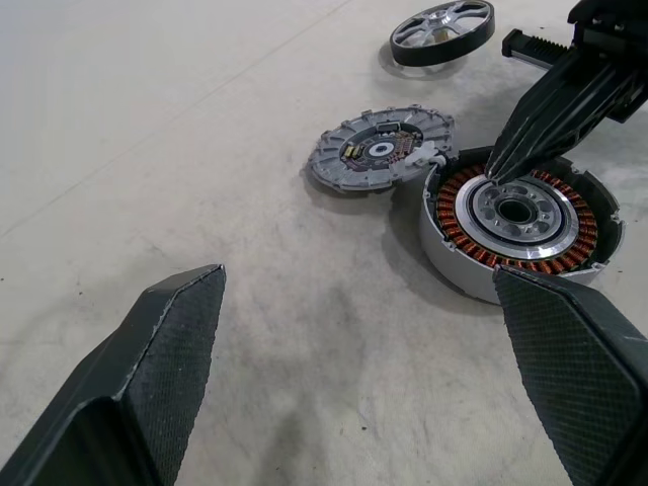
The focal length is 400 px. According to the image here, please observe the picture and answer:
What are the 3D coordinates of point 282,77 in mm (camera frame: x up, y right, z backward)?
(139, -34, -328)

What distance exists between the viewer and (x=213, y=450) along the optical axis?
15.6 centimetres

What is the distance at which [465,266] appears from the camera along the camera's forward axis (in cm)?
17.4

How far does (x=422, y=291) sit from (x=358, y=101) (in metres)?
0.17

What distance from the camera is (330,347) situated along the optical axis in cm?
17.8

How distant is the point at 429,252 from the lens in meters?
0.20

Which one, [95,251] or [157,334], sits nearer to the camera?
[157,334]

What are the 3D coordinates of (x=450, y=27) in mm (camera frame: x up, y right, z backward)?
(166, 96, -301)

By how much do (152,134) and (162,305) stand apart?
0.26 metres

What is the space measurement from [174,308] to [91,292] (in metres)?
0.16

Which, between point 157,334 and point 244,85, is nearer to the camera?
point 157,334

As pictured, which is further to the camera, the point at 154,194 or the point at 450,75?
the point at 450,75

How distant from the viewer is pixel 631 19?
0.16 meters

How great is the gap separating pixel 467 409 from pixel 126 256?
18.8cm

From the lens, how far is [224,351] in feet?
0.59

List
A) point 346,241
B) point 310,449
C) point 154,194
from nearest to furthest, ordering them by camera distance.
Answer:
point 310,449, point 346,241, point 154,194

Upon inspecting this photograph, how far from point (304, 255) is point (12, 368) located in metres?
0.15

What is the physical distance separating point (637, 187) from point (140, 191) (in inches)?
11.67

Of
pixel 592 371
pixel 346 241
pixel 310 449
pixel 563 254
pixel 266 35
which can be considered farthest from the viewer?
pixel 266 35

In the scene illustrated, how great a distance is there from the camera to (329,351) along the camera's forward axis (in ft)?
0.58

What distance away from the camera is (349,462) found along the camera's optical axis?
5.84 inches

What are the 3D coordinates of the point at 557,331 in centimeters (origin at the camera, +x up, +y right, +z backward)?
(-1.7, 4.5, -7.6)

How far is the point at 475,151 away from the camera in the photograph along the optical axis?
0.698ft
